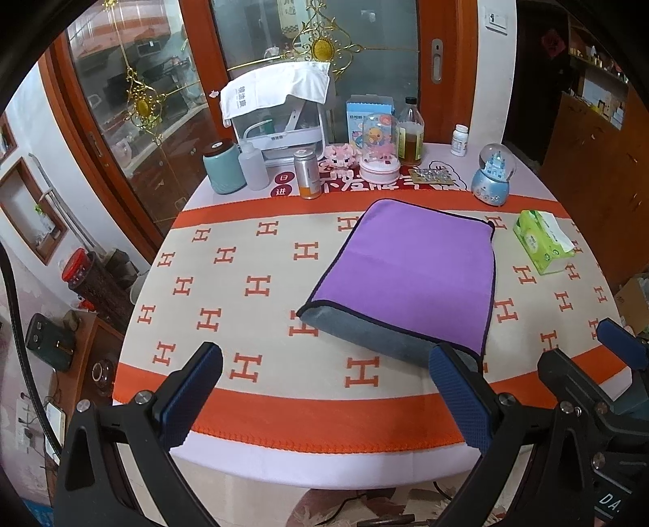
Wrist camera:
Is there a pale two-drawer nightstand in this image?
No.

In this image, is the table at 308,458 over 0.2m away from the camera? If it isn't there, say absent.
Yes.

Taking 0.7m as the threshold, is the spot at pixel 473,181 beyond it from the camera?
No.

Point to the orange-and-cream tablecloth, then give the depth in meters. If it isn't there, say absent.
243,284, 0.44m

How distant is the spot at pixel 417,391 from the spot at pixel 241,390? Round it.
Around 0.25m.

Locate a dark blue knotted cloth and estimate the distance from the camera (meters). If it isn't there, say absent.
absent

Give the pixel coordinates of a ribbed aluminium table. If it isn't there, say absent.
absent

